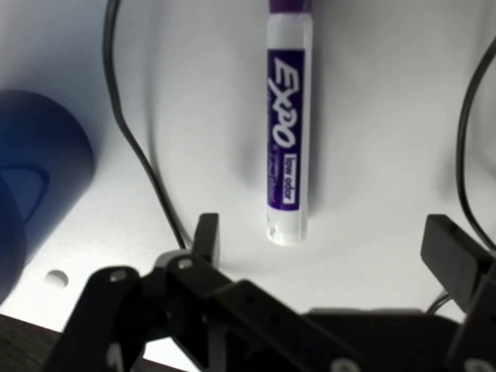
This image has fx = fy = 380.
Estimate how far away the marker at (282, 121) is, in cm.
14.8
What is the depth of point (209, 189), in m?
0.181
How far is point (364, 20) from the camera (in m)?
0.152
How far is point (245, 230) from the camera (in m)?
0.187
